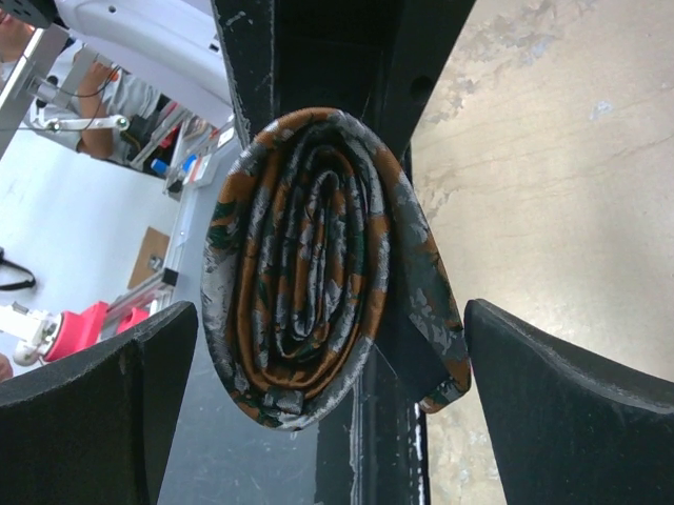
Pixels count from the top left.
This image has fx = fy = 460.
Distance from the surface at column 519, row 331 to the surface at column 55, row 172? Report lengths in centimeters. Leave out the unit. 309
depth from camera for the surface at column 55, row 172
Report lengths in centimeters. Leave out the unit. 265
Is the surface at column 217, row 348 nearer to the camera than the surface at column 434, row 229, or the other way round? surface at column 217, row 348
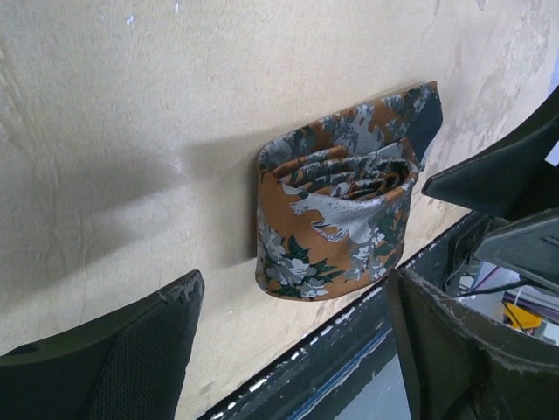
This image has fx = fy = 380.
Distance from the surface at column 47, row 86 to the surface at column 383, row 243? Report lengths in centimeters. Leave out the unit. 16
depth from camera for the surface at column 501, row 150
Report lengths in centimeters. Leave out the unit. 23
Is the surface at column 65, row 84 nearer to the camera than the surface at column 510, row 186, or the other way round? surface at column 65, row 84
